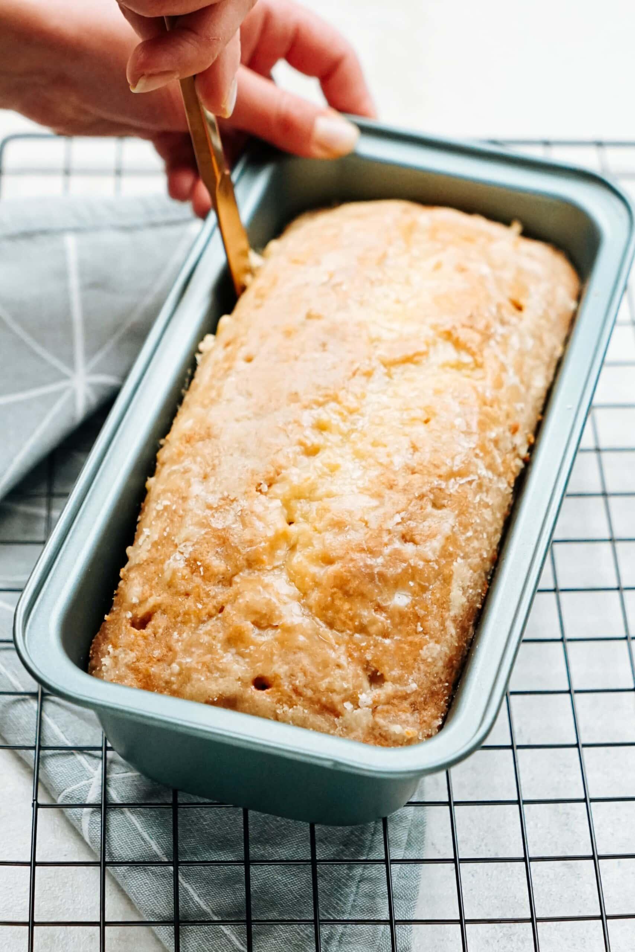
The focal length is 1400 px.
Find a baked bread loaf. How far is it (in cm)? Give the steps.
Location: (345, 475)
Edge pixels: (227, 704), (474, 216)
Size in pixels = √((474 − 227)² + (704 − 216)²) = 547 px
Actual size ≈ 16.0 cm
Distance from the camera = focal length × actual size ÷ size in pixels = 1400 × 16.0 ÷ 547 = 41.0 cm
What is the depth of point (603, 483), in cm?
50.3
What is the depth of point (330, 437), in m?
0.415
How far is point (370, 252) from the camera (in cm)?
45.3
